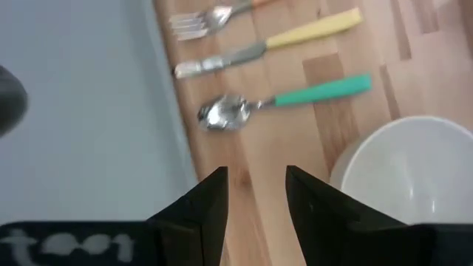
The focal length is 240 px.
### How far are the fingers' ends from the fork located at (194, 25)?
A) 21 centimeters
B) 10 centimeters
A

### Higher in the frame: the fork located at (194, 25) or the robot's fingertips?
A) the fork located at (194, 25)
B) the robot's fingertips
A

